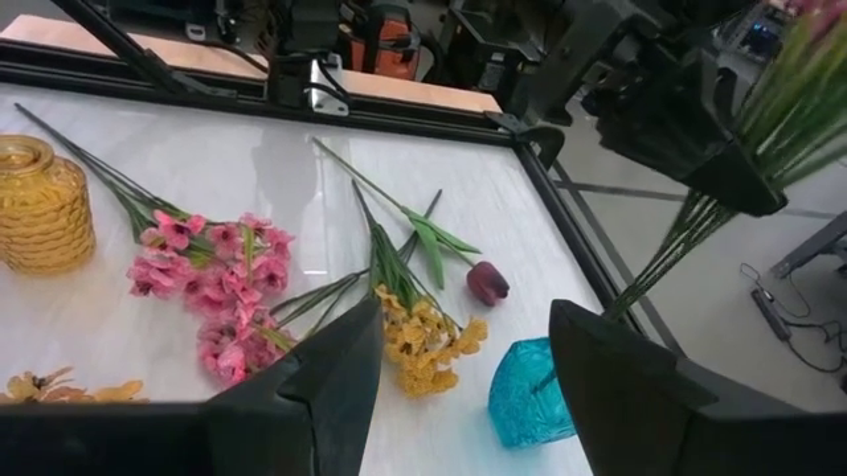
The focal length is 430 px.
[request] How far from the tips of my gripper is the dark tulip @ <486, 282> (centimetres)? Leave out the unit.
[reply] 33.9
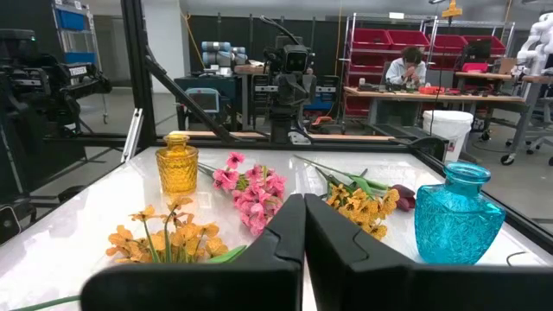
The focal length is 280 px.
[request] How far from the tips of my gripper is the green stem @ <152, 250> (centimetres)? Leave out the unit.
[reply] 25.9
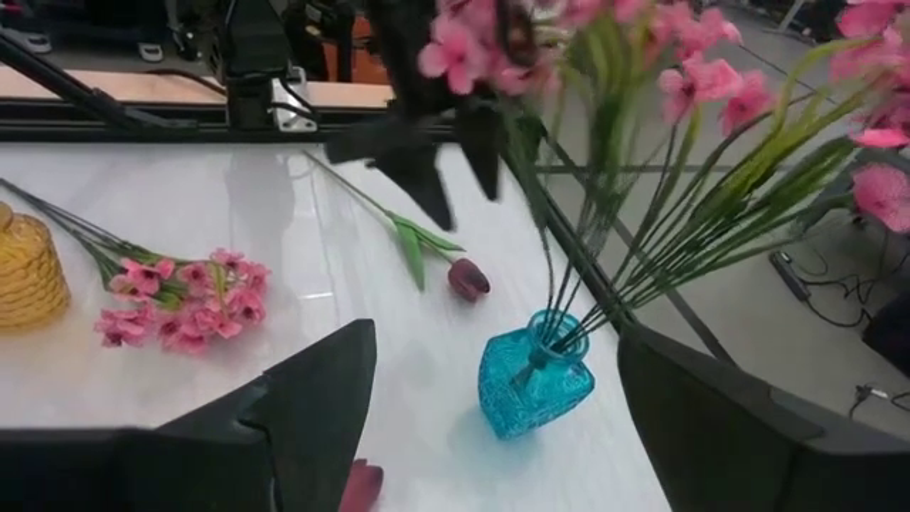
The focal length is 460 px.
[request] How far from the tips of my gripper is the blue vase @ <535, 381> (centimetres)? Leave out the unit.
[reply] 25.2
